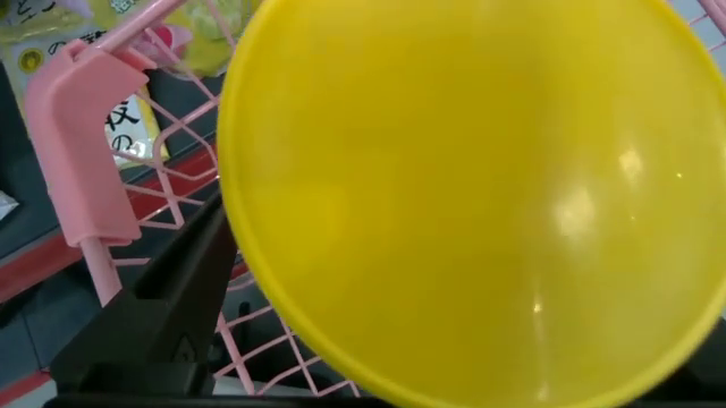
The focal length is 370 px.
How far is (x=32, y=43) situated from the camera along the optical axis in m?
0.379

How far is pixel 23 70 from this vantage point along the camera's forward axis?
375 millimetres

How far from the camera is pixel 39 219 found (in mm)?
387

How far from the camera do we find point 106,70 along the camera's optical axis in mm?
161

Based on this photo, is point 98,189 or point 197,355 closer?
point 197,355

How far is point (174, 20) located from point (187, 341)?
1.041 ft

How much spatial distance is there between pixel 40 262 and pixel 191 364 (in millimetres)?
476

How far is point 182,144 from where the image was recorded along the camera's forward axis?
37.7 cm

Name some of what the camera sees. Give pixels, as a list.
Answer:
- yellow lid (477, 194)

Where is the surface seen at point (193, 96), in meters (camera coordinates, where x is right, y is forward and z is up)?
(-0.174, 0.381, 0.112)

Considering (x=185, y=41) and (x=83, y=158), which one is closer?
(x=83, y=158)

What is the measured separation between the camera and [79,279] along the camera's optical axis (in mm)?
811

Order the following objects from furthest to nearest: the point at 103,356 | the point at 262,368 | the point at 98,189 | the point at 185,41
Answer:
the point at 262,368 → the point at 185,41 → the point at 98,189 → the point at 103,356

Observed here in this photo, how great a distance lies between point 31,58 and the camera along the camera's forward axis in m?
0.376

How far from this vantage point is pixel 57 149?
14.7cm

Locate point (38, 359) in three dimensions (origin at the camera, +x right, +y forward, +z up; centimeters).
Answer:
(-70.7, 80.5, -33.8)

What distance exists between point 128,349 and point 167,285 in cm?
1.7
